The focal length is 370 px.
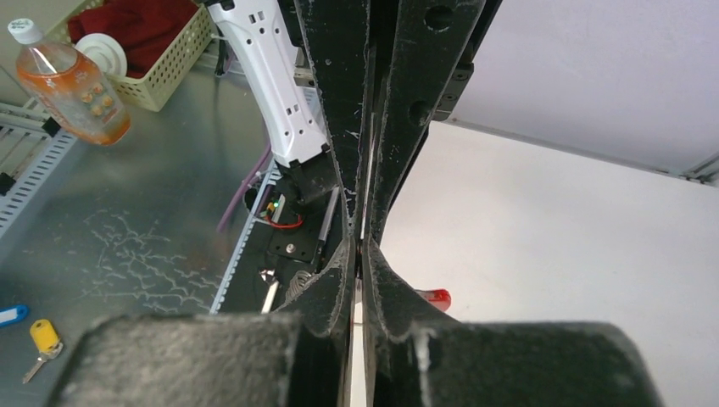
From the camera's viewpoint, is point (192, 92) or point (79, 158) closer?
point (79, 158)

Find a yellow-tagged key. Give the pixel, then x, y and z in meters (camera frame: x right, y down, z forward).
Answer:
[42, 339], at (-0.417, 0.177, 0.472)

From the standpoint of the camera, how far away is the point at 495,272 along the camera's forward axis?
590 mm

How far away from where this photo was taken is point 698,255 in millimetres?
641

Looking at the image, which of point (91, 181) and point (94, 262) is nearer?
point (94, 262)

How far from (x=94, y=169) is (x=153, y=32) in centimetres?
29.4

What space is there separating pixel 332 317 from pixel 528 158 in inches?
28.63

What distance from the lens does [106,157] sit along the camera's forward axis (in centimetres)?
61.6

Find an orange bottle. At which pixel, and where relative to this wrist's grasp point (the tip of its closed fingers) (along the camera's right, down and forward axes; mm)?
[71,81], offset (-410, -189, 362)

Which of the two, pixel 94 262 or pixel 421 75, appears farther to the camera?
pixel 94 262

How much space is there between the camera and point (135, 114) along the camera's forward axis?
2.186 feet

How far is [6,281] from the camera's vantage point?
1.662ft

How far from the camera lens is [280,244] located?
566mm

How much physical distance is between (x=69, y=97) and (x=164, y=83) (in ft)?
0.534

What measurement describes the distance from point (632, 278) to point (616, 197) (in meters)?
0.162

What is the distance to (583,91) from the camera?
2.210 ft

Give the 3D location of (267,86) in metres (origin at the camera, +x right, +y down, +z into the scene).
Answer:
(-0.108, -0.133, 0.413)

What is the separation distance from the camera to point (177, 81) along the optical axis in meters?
0.694

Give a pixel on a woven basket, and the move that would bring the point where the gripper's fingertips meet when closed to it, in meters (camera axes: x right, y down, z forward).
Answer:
(170, 64), offset (-0.345, -0.270, 0.507)

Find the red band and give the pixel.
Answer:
[437,299]

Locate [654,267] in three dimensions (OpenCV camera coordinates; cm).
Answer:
(50.3, 11.0, 62.2)
